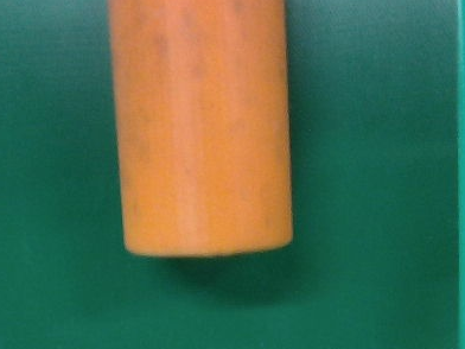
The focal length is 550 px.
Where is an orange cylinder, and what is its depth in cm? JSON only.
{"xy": [197, 33], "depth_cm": 11.9}
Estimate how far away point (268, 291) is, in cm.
16.7
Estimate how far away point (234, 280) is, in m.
0.167
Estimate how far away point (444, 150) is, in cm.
15.8
